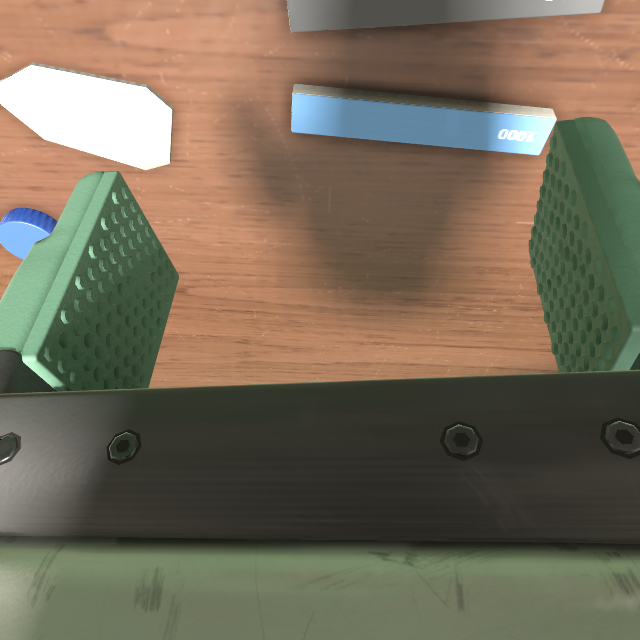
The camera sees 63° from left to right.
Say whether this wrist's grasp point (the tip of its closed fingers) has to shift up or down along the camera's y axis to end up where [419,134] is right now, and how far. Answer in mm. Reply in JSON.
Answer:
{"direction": "up", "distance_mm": 60}

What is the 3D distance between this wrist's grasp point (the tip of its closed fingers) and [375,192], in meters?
0.166

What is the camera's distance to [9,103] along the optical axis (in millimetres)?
246

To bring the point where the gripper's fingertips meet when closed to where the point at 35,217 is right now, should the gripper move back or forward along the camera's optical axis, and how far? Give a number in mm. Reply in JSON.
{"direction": "forward", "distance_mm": 176}

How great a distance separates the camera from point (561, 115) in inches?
9.64

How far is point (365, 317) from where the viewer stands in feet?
1.238

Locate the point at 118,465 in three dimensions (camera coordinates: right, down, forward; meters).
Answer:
(-0.026, 0.019, 0.068)

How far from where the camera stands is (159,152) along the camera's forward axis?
0.265 metres

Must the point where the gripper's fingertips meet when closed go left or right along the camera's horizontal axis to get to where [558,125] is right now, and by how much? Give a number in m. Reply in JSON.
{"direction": "right", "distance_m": 0.044}

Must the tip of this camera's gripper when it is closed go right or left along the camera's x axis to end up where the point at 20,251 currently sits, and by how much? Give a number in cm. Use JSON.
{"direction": "left", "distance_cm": 18.6}

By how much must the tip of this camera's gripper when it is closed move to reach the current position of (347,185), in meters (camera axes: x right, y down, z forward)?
(0.011, -0.046, 0.155)

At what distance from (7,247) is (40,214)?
1.29 inches

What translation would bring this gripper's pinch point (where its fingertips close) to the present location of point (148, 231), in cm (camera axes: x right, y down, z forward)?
(-4.7, 0.4, 0.4)

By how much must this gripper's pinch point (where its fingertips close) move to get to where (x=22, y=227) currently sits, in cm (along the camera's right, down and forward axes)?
(-17.5, -2.7, 17.4)

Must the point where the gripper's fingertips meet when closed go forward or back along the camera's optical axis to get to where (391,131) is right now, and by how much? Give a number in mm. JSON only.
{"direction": "forward", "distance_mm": 117}

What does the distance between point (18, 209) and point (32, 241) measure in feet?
0.064

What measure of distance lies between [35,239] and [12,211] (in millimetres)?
19

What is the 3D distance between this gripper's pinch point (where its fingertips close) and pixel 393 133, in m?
0.136

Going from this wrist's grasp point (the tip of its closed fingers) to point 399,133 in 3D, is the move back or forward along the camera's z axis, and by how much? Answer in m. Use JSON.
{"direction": "forward", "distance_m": 0.118}

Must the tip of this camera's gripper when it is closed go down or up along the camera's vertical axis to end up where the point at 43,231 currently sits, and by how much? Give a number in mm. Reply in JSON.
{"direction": "up", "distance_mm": 25}
